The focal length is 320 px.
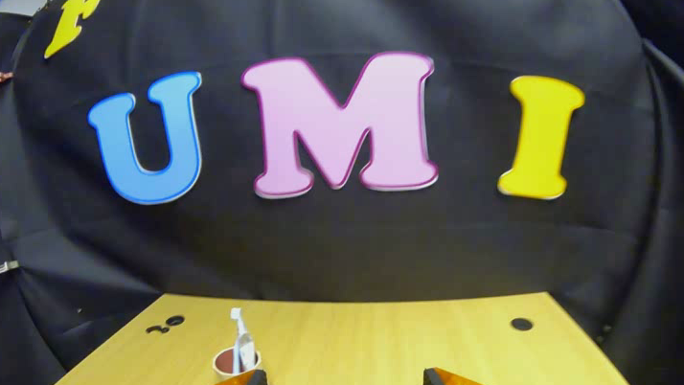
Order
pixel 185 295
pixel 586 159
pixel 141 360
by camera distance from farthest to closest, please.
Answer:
1. pixel 185 295
2. pixel 586 159
3. pixel 141 360

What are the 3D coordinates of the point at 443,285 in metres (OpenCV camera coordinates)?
(0.240, 0.242, 0.664)

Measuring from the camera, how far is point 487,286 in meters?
0.656

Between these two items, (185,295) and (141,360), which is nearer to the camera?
(141,360)

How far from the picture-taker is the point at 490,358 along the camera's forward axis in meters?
0.441

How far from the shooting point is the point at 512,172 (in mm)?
572

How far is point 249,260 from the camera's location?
2.272ft

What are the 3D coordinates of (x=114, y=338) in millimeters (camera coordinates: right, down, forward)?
(-585, 389, 535)

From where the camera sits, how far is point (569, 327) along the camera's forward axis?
1.582 feet

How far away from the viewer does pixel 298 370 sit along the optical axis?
1.547 feet

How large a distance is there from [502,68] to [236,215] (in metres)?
0.667

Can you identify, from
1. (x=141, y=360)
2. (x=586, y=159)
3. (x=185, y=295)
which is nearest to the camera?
(x=141, y=360)

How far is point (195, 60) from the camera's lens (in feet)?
1.781

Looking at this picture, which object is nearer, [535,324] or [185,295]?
[535,324]

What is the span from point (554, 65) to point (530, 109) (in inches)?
5.98

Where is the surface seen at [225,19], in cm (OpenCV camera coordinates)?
(-23.8, -42.9, 52.2)

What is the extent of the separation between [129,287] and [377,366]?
2.509 feet

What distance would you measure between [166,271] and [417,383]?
0.700 m

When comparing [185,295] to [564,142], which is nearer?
[564,142]

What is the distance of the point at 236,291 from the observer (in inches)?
29.57

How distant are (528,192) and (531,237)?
124mm

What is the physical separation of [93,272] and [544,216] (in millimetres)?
1231

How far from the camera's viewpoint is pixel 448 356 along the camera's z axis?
471mm
